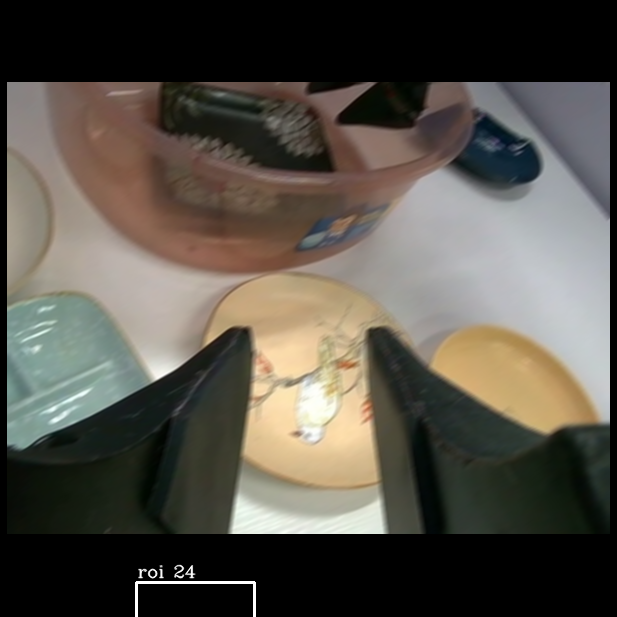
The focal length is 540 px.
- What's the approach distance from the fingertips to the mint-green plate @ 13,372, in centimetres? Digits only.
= 10.1
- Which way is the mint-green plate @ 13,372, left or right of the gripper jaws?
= left
